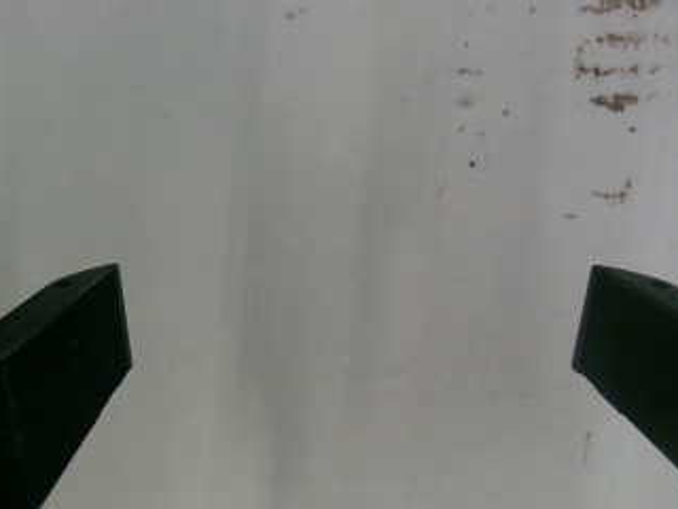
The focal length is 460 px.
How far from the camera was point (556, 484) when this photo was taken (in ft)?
0.606

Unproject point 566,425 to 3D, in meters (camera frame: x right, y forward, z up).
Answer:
(0.087, 0.183, -0.066)

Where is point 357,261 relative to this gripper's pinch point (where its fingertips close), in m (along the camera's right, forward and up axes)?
(0.006, 0.058, 0.004)

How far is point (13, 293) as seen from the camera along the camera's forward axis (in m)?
0.161

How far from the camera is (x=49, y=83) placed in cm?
15.5

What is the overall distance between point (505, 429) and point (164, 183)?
15.8cm

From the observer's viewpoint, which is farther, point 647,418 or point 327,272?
point 327,272

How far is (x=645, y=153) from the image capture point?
0.175 meters

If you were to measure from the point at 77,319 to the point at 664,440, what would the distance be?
99 millimetres

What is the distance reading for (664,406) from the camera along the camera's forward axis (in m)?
0.078

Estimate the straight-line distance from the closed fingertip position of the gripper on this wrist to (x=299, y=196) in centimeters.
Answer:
6.2

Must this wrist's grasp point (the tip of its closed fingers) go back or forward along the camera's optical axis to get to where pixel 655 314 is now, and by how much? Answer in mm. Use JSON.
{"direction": "back", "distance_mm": 34}

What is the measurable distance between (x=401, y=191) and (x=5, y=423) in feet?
0.452

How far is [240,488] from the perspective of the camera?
175mm

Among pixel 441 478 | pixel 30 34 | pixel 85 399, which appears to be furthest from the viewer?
pixel 441 478

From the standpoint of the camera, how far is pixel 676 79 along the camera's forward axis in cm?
17.3

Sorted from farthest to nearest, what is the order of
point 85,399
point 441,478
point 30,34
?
point 441,478 > point 30,34 > point 85,399

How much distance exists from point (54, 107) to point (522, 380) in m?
0.199

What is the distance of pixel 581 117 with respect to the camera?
0.172m

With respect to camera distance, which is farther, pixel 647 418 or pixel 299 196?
pixel 299 196

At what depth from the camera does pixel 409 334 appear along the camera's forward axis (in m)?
0.174

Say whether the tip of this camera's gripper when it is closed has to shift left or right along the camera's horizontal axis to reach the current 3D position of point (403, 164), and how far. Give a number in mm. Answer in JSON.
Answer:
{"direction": "right", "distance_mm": 22}

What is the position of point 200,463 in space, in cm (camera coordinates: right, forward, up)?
(-5.3, 17.3, -8.0)

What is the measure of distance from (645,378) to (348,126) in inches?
4.64

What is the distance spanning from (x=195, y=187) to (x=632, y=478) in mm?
201

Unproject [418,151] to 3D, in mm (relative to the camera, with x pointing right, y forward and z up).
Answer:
(28, 168, 37)

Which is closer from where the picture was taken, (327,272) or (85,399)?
(85,399)
